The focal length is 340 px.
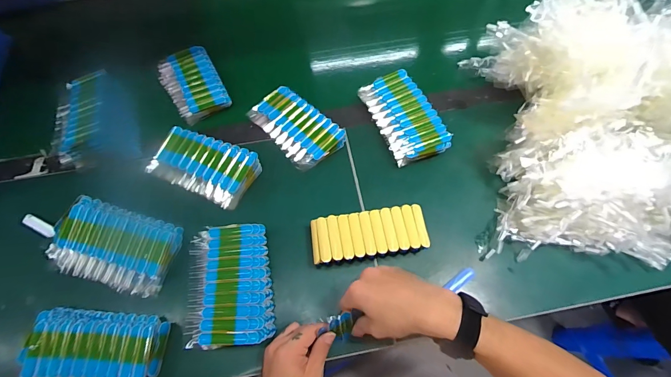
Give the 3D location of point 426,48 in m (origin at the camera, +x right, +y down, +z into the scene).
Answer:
(0.555, -0.856, 2.091)

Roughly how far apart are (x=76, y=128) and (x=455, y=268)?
62.8cm

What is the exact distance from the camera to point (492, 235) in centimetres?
50.6

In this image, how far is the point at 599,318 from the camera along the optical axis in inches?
41.25

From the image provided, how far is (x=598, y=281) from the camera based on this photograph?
492 millimetres

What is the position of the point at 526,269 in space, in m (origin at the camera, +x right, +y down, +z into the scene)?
(0.273, 0.116, 0.487)

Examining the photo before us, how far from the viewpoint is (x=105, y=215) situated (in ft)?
1.573

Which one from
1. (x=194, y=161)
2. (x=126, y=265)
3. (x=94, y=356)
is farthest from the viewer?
(x=194, y=161)

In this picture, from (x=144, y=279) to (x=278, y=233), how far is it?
0.617 feet

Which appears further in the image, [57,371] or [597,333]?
[597,333]

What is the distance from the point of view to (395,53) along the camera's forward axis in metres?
2.231

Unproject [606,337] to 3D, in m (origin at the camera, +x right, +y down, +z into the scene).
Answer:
(0.786, 0.433, 0.992)

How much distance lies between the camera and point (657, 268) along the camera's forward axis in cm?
47.5

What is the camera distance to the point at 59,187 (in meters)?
0.557

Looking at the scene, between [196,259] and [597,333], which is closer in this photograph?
[196,259]

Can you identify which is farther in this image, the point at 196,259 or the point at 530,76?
the point at 530,76

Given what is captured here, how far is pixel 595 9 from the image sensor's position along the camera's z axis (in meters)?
0.441

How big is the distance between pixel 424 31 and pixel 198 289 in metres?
2.071

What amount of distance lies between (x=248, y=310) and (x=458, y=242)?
30.8 cm

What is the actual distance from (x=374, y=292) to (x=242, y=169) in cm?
26.8

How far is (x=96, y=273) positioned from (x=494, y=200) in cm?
58.3

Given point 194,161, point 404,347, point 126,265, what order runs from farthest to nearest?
1. point 404,347
2. point 194,161
3. point 126,265

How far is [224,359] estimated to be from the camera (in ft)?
1.447
